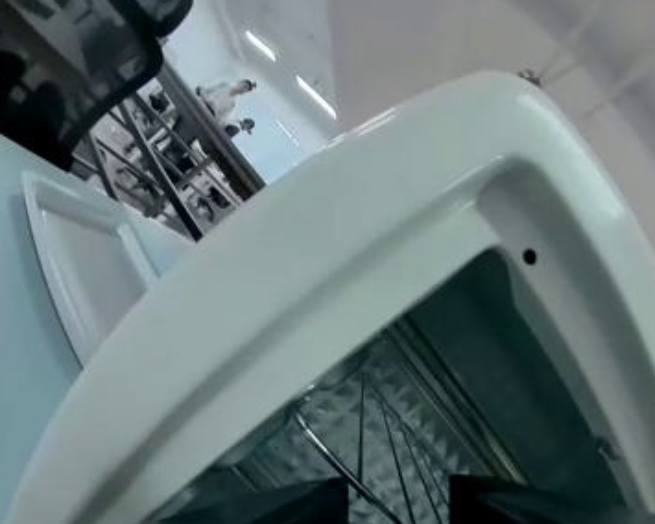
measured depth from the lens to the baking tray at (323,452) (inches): 10.0
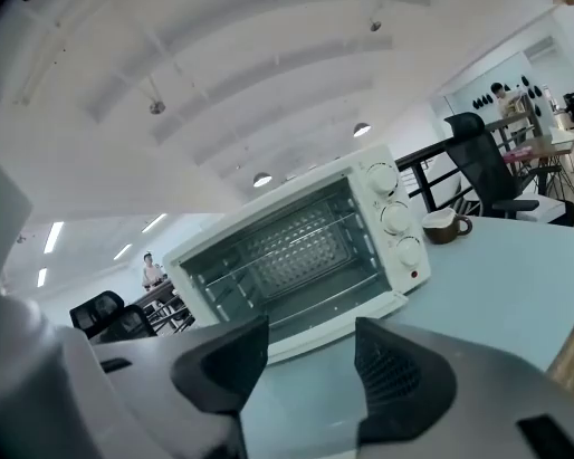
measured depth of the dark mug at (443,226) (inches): 12.0
